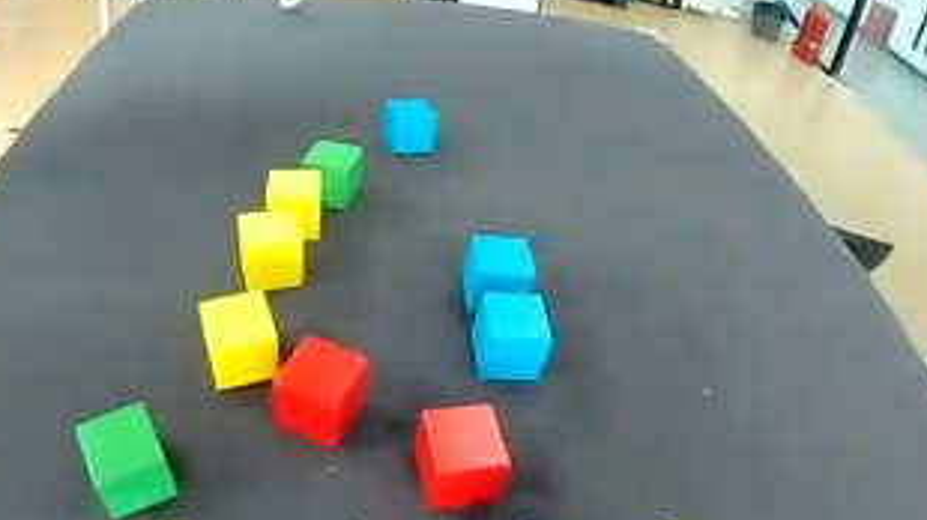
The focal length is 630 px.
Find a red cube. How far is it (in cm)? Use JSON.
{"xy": [464, 464], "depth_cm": 23.1}
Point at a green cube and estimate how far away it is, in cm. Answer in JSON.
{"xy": [124, 458], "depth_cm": 20.7}
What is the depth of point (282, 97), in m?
0.484
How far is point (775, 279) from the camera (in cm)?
40.1
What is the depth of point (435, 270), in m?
0.354
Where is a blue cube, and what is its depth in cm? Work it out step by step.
Pixel: (509, 321)
Opposite edges: (512, 294), (512, 381)
Span in pixels = 381 − 294 = 87 px
Real span ≈ 4.1 cm
Distance = focal length × real span ÷ span in pixels = 630 × 4.1 ÷ 87 = 29.7 cm
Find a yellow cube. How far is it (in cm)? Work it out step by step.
Pixel: (237, 324)
Opposite edges: (232, 297), (251, 385)
Span in pixels = √((251 − 232)² + (385 − 297)²) = 90 px
Real span ≈ 4.0 cm
Distance = focal length × real span ÷ span in pixels = 630 × 4.0 ÷ 90 = 28.0 cm
